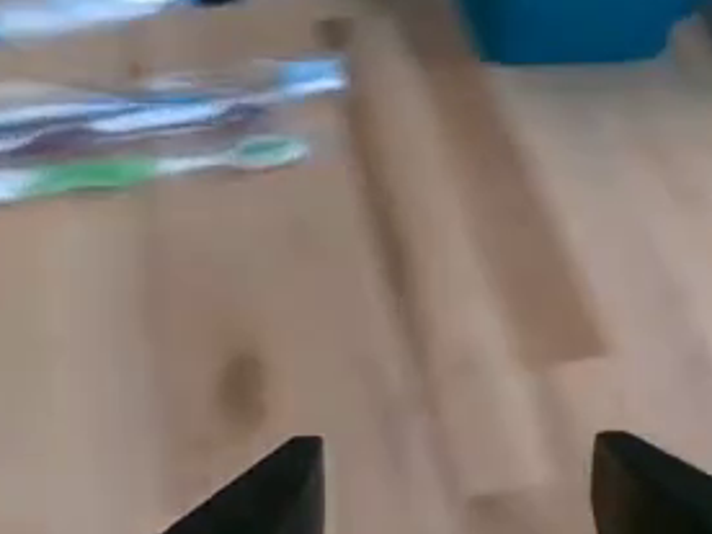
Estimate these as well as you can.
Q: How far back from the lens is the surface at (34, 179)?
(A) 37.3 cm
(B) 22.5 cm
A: A
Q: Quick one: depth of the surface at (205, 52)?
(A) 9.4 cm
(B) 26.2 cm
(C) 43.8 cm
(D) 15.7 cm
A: C
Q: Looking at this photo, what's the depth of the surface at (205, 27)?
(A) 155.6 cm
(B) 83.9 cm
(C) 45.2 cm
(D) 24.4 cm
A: C
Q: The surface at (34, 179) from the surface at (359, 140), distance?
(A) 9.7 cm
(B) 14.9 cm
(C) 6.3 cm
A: B
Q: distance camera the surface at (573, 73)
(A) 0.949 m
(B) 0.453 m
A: B
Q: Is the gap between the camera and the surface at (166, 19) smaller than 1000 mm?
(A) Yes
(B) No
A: A
